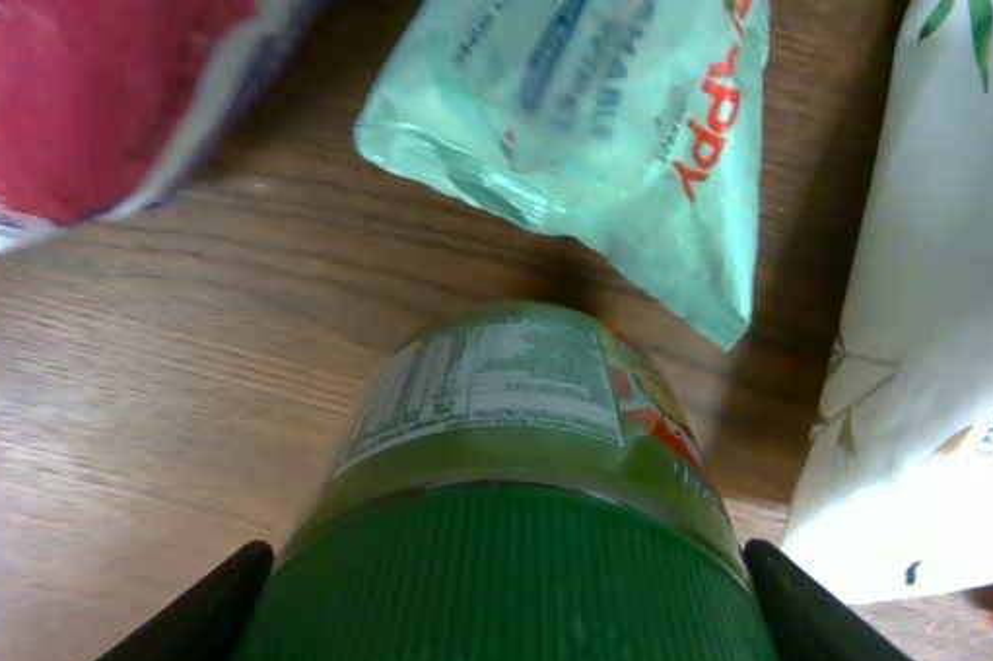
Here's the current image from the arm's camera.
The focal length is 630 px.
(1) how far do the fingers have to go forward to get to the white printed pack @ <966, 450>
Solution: 2.1 cm.
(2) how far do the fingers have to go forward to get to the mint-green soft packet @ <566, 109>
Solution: 2.7 cm.
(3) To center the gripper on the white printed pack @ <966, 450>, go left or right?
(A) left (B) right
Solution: B
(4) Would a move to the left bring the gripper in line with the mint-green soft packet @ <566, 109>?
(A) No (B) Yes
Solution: A
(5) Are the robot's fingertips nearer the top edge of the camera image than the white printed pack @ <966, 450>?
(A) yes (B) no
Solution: B
